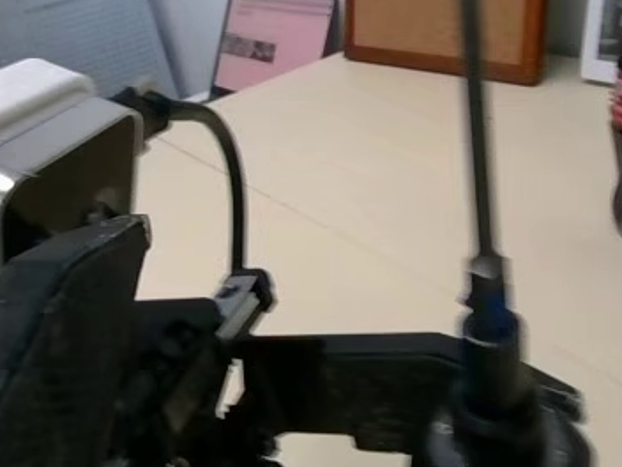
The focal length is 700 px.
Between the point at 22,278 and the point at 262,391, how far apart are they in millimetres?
99

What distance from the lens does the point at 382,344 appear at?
153 millimetres

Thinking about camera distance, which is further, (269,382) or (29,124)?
(269,382)

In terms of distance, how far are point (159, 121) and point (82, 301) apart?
10.7 centimetres

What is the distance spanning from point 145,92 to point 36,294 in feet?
0.35

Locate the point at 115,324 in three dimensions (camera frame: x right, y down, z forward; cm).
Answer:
(-2.5, 1.2, 9.1)

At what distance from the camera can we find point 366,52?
0.87 m

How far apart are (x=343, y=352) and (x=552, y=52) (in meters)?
0.71

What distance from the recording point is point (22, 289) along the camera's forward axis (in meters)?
0.07

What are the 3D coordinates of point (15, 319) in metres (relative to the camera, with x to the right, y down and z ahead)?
(-0.029, 0.008, 0.070)

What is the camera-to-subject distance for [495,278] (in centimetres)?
10.7

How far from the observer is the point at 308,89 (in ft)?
2.69

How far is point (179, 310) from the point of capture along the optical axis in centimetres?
15.7

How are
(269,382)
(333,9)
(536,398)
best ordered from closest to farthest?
(536,398)
(269,382)
(333,9)

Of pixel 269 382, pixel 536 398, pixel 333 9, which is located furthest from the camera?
pixel 333 9

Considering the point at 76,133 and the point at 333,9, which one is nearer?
the point at 76,133

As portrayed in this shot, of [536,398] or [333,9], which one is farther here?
[333,9]

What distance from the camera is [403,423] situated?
0.15m

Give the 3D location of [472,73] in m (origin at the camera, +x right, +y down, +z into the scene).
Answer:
(0.032, -0.032, 0.136)

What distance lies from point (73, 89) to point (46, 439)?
0.285 ft

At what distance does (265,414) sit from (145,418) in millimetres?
44

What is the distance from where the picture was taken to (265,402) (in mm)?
169

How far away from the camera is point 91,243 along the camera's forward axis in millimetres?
87
